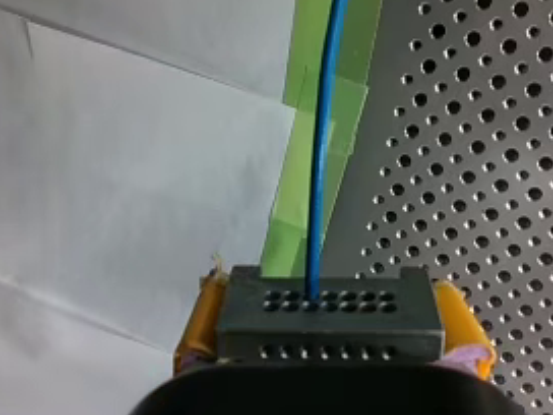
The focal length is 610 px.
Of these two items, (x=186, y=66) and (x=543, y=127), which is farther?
(x=186, y=66)

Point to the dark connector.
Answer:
(328, 304)

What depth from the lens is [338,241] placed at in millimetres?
414

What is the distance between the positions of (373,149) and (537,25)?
11.7 cm

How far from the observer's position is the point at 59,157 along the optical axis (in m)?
0.473

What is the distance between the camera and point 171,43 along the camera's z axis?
399 mm

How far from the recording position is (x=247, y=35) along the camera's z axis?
378 mm

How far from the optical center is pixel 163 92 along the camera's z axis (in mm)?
415

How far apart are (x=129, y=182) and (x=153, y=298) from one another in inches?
3.92

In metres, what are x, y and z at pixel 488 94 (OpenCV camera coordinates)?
(0.122, -0.065, 0.346)

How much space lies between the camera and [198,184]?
436mm

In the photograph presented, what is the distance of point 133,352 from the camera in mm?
530

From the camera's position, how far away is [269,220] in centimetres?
42.6

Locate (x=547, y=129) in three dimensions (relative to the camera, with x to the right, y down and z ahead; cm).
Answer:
(15.6, -4.5, 34.3)

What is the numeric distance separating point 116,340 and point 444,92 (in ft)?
1.133

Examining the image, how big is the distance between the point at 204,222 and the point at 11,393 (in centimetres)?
31.1

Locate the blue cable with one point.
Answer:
[326, 123]

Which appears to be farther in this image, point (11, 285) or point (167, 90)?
point (11, 285)

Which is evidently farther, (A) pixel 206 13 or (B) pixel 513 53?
(A) pixel 206 13
